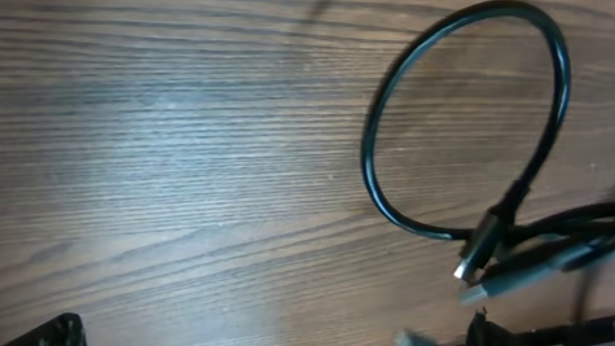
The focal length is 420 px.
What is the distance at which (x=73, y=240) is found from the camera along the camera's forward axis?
0.218m

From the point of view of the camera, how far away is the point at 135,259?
239mm

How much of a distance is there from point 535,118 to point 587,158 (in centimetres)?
7.1

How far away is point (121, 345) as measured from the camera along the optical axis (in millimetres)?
284

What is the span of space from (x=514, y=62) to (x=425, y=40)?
2.28 inches

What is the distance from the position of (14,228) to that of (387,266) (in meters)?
0.238

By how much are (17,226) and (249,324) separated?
0.173 meters

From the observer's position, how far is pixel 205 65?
183 mm

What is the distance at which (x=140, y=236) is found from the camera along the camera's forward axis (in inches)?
9.05

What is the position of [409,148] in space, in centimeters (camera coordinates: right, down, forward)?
(5.8, -1.4, 24.7)

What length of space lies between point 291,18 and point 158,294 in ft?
0.617

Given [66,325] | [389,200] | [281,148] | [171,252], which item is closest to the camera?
[66,325]

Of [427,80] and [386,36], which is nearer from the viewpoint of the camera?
[386,36]

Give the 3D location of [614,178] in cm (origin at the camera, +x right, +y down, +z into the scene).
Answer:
(22.6, 0.4, 32.2)

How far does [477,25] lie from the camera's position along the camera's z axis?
0.210 meters

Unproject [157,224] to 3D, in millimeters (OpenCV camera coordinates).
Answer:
(-84, 29, 229)

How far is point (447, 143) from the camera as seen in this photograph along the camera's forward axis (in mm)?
252

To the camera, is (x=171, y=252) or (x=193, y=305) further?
(x=193, y=305)

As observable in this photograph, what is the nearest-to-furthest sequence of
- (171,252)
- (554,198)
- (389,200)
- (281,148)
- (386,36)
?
1. (386,36)
2. (281,148)
3. (171,252)
4. (389,200)
5. (554,198)

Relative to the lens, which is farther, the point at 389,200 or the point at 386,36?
the point at 389,200

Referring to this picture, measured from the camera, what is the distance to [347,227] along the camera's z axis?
0.897 feet

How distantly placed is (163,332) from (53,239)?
0.372ft

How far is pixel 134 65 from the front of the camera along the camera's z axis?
0.174m
